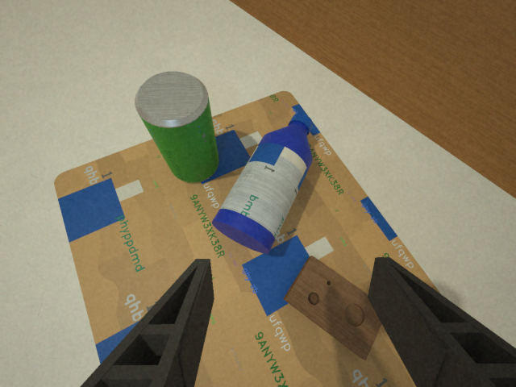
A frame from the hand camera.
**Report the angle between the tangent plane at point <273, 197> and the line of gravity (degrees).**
66

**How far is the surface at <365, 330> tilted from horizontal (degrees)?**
0

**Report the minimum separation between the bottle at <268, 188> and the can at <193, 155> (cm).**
4.0

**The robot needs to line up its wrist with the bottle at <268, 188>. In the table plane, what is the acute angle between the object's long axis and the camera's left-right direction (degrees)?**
63

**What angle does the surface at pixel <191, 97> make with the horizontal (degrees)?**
0

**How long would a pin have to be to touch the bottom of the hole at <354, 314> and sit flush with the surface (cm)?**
0.5

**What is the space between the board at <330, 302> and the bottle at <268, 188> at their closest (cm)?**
4.4

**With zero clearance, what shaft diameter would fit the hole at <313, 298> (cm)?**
1.3

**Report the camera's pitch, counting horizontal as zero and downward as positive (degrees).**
67

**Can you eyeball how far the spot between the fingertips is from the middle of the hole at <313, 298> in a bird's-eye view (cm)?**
6.2

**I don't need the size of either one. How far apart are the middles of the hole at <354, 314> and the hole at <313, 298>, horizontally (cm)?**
4.5

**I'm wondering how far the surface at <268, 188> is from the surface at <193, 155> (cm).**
8.8

